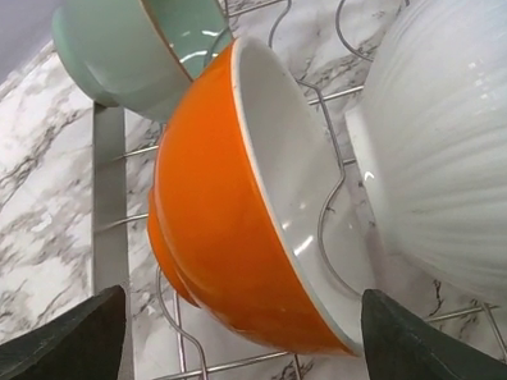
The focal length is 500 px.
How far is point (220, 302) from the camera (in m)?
0.153
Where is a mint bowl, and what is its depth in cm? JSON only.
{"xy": [127, 14], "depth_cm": 19.7}
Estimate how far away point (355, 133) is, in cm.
16.2
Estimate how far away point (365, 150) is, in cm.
15.8
